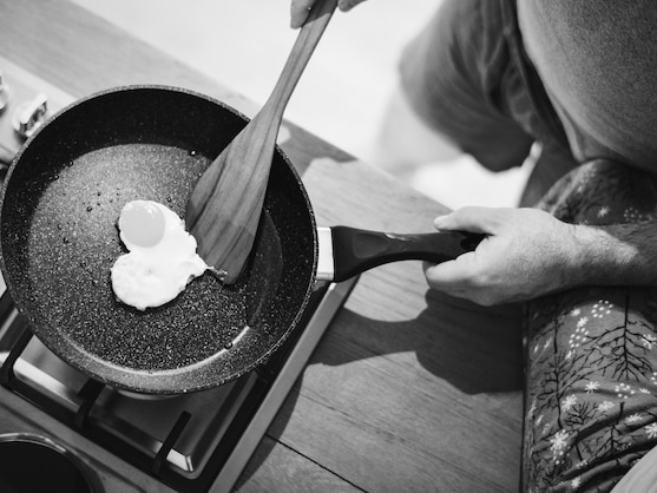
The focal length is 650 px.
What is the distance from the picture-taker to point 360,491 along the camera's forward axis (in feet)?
2.85

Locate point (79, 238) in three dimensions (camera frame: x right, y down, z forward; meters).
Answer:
(-0.33, -0.01, 0.86)

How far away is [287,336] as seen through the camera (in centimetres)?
78

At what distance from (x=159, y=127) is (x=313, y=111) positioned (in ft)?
3.44

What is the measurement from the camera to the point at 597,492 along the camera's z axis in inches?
28.8

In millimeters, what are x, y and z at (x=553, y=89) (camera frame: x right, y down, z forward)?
(330, -231, 944)

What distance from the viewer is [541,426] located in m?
0.81

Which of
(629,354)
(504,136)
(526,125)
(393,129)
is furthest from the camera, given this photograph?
(393,129)

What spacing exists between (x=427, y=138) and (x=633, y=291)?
0.73 metres

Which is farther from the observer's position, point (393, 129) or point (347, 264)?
point (393, 129)

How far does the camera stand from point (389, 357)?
3.01 feet

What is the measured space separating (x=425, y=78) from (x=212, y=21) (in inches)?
37.8

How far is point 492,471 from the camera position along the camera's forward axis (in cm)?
88

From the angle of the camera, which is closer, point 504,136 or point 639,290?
point 639,290

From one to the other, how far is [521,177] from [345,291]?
1.23m

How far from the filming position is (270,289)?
35.0 inches

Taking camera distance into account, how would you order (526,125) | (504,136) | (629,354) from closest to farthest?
(629,354), (526,125), (504,136)

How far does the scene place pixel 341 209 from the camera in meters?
0.98

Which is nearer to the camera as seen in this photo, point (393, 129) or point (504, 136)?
point (504, 136)

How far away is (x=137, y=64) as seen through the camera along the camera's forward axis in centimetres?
100

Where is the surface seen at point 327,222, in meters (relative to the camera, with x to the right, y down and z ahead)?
(0.00, -0.04, 0.97)

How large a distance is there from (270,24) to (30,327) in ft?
4.73

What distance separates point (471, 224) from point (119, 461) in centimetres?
55
